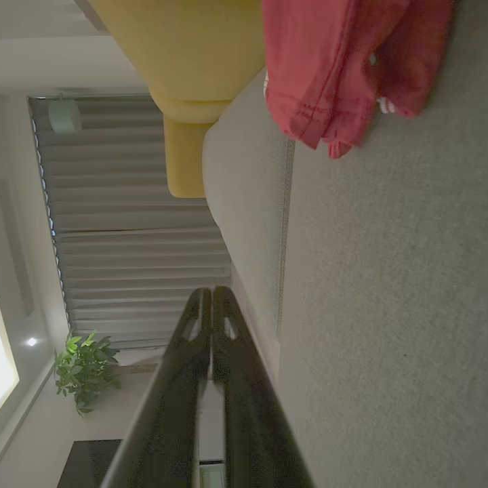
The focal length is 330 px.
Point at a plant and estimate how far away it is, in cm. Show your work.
Position in the image: (86, 363)
Edges: (57, 393), (113, 348)
Apparent span = √((113 - 57)² + (393 - 348)²) = 72 px
True span ≈ 71.0 cm
Distance = focal length × true span / apparent span = 330 × 71.0 / 72 = 325.4 cm
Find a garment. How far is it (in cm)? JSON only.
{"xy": [327, 34], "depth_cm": 14.5}
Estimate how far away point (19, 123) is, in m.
3.243
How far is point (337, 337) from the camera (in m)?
0.250
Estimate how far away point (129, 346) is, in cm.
432.7
